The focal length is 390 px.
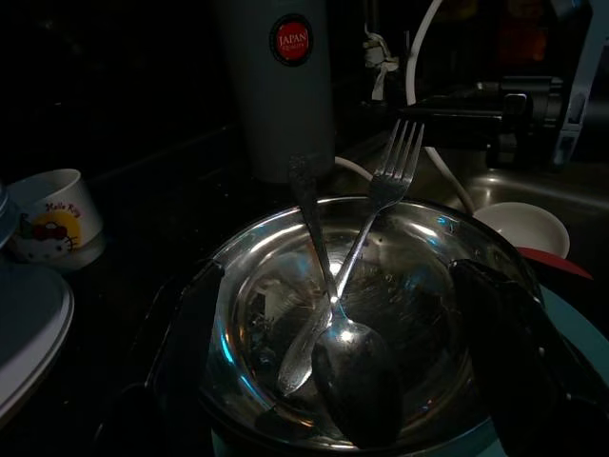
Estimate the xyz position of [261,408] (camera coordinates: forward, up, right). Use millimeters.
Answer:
(143, -70, -17)

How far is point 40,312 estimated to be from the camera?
314 millimetres

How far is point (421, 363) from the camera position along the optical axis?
15.7 centimetres

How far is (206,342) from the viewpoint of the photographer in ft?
0.301

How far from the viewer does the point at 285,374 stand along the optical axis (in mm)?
167

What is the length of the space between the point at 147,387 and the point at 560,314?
0.789 ft

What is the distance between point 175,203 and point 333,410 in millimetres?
424

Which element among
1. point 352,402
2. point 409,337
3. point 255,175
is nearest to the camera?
point 352,402

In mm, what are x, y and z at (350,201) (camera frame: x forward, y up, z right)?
(230, 13, 26)

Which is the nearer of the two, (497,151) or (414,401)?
(414,401)

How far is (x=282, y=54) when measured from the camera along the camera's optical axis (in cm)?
40.6

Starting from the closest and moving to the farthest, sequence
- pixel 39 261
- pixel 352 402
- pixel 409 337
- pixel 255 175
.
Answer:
1. pixel 352 402
2. pixel 409 337
3. pixel 39 261
4. pixel 255 175

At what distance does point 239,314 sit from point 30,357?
19.1 centimetres

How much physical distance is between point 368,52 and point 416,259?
0.532 metres

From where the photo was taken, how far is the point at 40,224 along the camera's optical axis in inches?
13.90

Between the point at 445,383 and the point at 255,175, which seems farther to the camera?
the point at 255,175

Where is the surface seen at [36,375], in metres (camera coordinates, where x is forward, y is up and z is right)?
(0.264, -0.106, -0.187)

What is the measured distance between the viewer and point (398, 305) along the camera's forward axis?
0.195 m

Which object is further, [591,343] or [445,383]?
[591,343]

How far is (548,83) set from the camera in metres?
0.209

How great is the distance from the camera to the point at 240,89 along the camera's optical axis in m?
0.449

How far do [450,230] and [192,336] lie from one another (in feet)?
0.529

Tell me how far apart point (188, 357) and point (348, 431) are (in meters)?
0.065
